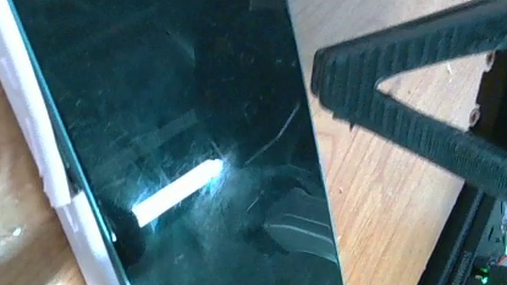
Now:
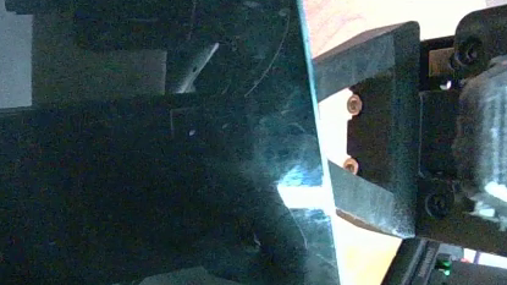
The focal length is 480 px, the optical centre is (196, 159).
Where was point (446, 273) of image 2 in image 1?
[484, 281]
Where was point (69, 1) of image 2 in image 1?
moved
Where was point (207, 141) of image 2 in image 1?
moved
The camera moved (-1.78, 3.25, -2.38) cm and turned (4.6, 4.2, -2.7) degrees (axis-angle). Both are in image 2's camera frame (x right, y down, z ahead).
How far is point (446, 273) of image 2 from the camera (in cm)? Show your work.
Same point in image 1: (484, 281)
Lens distortion: small
Without the rotation = (484, 281) rotated by (-4.6, -4.2, 2.7) degrees = (438, 330)
Shift in y = 330 - 273 = 57 px
Pixels from centre = 330 - 159 = 171 px
Depth = (focal length * move down - pixels from centre * move ahead) / shift = (480 * 3.25 - 171 * (-2.38)) / 57 = (1560 - (-406.98)) / 57 = 1966.98 / 57 = 34.5 cm
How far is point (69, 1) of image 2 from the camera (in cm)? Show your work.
Same point in image 1: it moved, so can't triangulate
Depth ~ 8.6 cm
